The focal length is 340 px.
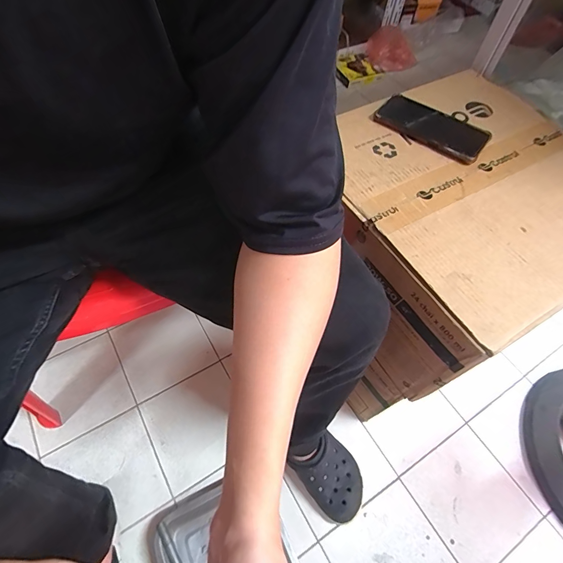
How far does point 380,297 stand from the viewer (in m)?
0.342

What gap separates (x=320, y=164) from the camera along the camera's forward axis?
0.245 meters

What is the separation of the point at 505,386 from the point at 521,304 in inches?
22.20

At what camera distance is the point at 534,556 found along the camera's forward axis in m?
0.662

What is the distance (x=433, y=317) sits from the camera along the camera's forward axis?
0.395 meters

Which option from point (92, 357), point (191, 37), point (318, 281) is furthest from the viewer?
point (92, 357)

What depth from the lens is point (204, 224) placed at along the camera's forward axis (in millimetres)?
321

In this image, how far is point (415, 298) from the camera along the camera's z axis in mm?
411

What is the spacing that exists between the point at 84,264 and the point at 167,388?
1.560 ft

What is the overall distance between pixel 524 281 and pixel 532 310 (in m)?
0.040

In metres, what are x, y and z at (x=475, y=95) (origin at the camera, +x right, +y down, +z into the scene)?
(0.328, -0.315, 0.591)

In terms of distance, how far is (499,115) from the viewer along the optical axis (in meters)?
0.568

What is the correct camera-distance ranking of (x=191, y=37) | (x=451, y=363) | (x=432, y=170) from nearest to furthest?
1. (x=191, y=37)
2. (x=451, y=363)
3. (x=432, y=170)

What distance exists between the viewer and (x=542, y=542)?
0.675 m

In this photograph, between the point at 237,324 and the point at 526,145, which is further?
the point at 526,145

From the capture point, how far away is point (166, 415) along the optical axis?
2.442 feet

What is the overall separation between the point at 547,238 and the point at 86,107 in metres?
0.509

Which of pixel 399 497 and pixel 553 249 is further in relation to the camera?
pixel 399 497

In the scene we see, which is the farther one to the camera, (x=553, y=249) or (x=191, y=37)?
(x=553, y=249)

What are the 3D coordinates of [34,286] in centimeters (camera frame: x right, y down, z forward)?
(-25.0, 0.5, 34.2)

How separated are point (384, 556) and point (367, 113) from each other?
786mm

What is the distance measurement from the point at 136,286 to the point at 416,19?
2056 mm

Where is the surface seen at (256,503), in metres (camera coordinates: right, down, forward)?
(-0.017, 0.151, 0.234)
